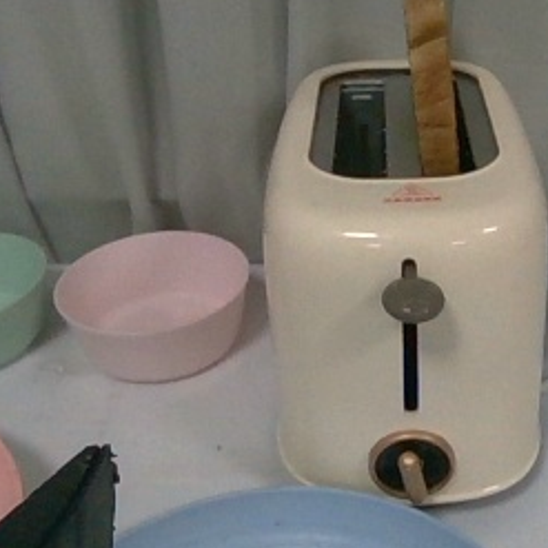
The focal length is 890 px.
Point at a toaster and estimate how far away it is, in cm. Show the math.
Position in the image: (404, 276)
Edge pixels: (267, 281), (546, 281)
Apparent size = 546 − 267 = 279 px
Physical size ≈ 11.9 cm
Distance = focal length × physical size ÷ apparent size = 890 × 11.9 ÷ 279 = 38.0 cm
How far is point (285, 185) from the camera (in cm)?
38.6
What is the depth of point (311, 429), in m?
0.41
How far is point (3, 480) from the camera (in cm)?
42.2
